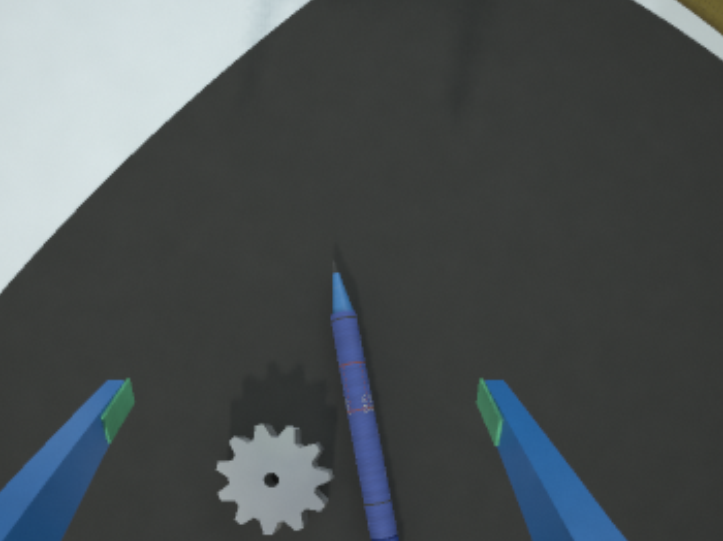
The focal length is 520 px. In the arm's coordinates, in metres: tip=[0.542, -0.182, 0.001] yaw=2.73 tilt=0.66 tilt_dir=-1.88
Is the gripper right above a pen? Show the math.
Pen: pixel (364, 430)
Going straight down, the gripper lands at: (331, 411)
Gap right in the image ≈ 0.015 m
Gap up in the image ≈ -0.009 m
Image right, in the arm's axes = (cos(yaw), sin(yaw)) = (cos(2.73), sin(2.73)) = (-0.916, 0.400)
Image up, in the arm's axes = (-sin(yaw), cos(yaw)) = (-0.400, -0.916)
Move = gap right · image right + gap up · image up = 0.015 · (-0.916, 0.400) + (-0.009) · (-0.400, -0.916) = (-0.010, 0.014) m
Target = tip + move = (0.542, -0.182) + (-0.010, 0.014) = (0.532, -0.168) m
Length of the move = √((-0.010)² + 0.014²) = 0.017 m
Lined up (within 0.02 m)? 0.017 < 0.02, so yes
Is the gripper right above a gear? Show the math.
Gear: pixel (290, 471)
Going straight down, the gripper lands at: (331, 411)
Gap right in the image ≈ -0.014 m
Gap up in the image ≈ -0.025 m
Image right, in the arm's axes = (cos(yaw), sin(yaw)) = (cos(2.73), sin(2.73)) = (-0.916, 0.400)
Image up, in the arm's axes = (-sin(yaw), cos(yaw)) = (-0.400, -0.916)
Move = gap right · image right + gap up · image up = -0.014 · (-0.916, 0.400) + (-0.025) · (-0.400, -0.916) = (0.023, 0.017) m
Target = tip + move = (0.542, -0.182) + (0.023, 0.017) = (0.565, -0.165) m
Length of the move = √(0.023² + 0.017²) = 0.029 m
Lined up (within 0.02 m)? 0.029 ≥ 0.02, so no
